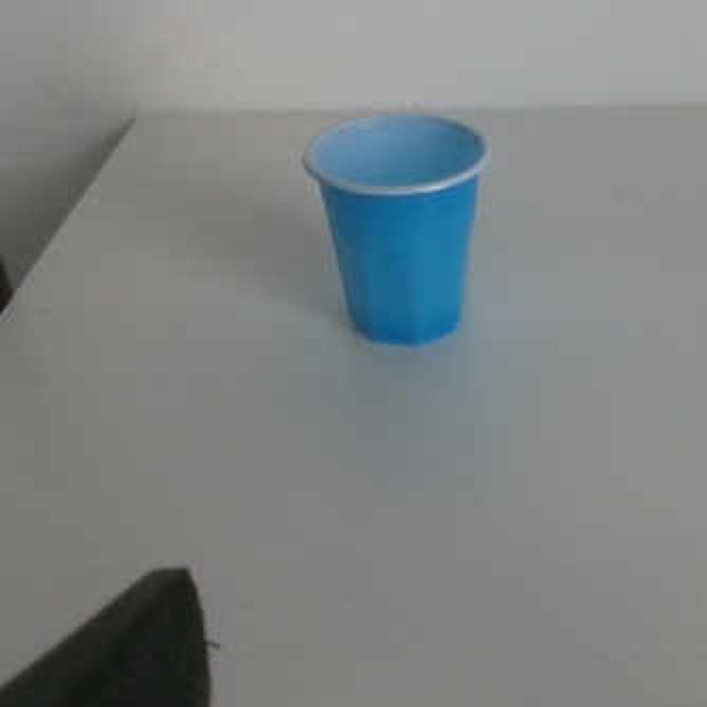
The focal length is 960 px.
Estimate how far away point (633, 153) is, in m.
0.567
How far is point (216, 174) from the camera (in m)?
0.550
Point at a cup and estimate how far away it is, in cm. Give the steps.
Location: (396, 166)
Endpoints: (397, 115), (397, 341)
Size in the image = 341 − 115 = 226 px
True size ≈ 9.8 cm
Distance from the camera = focal length × true size / size in the image = 960 × 9.8 / 226 = 41.6 cm
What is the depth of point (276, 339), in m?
0.414
